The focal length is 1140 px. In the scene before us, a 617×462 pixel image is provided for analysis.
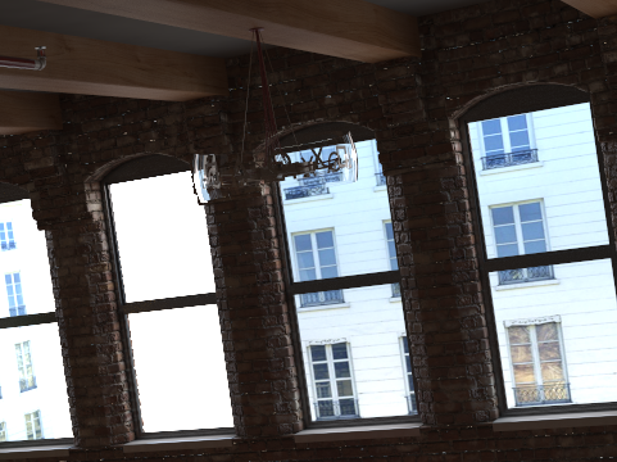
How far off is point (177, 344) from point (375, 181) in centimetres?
203

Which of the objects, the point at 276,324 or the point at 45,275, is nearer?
the point at 276,324

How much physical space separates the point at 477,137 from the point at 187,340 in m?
2.71

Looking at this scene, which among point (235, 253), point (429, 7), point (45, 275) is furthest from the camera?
point (45, 275)

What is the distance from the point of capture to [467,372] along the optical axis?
7482 mm

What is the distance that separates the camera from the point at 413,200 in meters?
7.57

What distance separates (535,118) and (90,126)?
3359 mm

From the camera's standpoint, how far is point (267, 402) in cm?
814

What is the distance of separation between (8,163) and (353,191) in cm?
285

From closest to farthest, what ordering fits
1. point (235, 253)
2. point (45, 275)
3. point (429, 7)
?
point (429, 7) < point (235, 253) < point (45, 275)

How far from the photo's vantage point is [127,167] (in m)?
8.72

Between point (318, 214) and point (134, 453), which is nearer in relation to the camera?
point (318, 214)

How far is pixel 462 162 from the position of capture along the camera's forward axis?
7515mm

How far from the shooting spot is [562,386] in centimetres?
737

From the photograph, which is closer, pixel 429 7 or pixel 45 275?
pixel 429 7

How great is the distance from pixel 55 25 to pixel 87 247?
2880 millimetres

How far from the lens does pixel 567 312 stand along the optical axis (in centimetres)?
733

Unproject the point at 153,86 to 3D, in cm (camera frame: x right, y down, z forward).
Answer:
(-98, -91, 721)

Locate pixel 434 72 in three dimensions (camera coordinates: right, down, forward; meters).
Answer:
(0.82, -1.04, 7.40)

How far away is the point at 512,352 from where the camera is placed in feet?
24.6

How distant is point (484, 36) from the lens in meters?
7.24

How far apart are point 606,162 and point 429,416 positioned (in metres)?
2.07

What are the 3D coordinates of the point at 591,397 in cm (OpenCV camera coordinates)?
(183, 107, 729)
